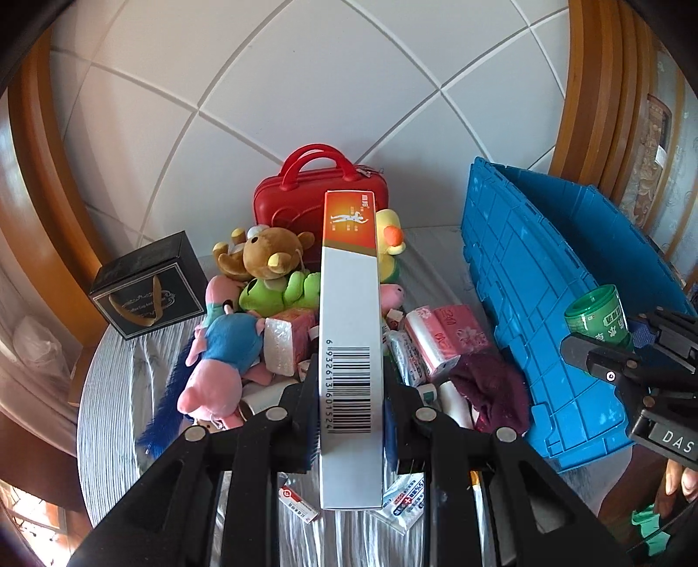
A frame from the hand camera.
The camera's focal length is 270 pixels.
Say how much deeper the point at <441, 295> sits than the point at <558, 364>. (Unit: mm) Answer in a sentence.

The point at <441, 295> sits 346 mm further back.

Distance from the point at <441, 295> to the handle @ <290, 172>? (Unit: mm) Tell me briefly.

About 436 mm apart.

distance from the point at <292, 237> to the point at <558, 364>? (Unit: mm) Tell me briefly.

Just about 486 mm.

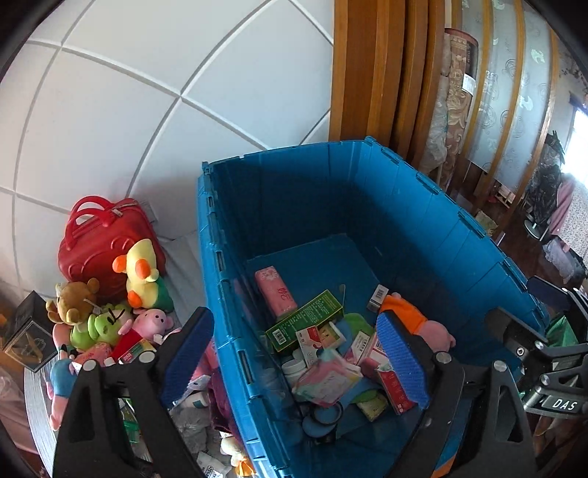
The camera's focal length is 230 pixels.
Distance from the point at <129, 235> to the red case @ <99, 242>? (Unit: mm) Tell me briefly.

About 88 mm apart.

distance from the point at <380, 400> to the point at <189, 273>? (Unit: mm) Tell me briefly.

Just about 573 mm.

